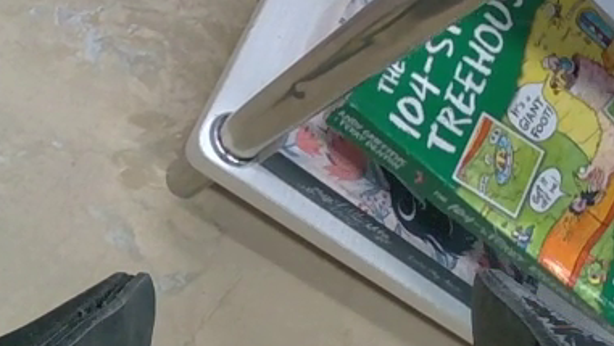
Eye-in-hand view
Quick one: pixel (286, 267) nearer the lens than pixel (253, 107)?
No.
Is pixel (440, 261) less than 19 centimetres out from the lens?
No.
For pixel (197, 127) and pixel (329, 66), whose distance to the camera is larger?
Pixel (197, 127).
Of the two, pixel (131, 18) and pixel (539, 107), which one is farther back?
Pixel (131, 18).
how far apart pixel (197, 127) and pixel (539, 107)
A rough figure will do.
About 17 centimetres.
